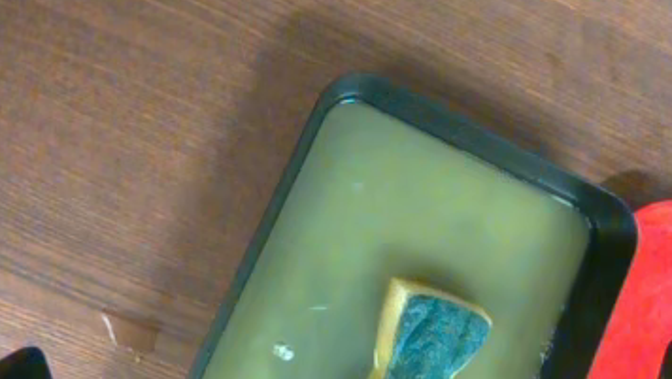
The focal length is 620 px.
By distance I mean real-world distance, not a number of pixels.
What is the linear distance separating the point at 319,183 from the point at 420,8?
0.398 feet

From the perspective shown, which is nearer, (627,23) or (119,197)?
(119,197)

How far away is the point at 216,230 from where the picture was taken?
0.338 m

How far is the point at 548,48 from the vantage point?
36.8cm

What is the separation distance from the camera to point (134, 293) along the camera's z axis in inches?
13.03

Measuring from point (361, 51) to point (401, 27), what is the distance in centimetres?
2.9

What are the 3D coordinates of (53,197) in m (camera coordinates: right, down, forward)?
(-0.148, 0.004, 0.328)

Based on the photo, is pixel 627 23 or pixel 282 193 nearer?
pixel 282 193

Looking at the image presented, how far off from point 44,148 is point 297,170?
134 millimetres

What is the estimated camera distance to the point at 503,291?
35.2 centimetres

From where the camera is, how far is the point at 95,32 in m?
0.335

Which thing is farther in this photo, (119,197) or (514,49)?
(514,49)

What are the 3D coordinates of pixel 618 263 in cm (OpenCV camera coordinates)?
(15.5, 4.0, 33.1)

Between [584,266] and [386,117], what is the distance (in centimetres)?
14.5

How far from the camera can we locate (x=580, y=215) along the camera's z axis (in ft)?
1.175

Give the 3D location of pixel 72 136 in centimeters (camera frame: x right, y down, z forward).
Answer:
(-14.0, -2.8, 33.1)

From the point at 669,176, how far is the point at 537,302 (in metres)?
0.120

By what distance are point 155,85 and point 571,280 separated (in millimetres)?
262

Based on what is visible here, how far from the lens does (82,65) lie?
33.4 centimetres

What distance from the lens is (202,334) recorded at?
1.098ft

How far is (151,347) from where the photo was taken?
13.03 inches
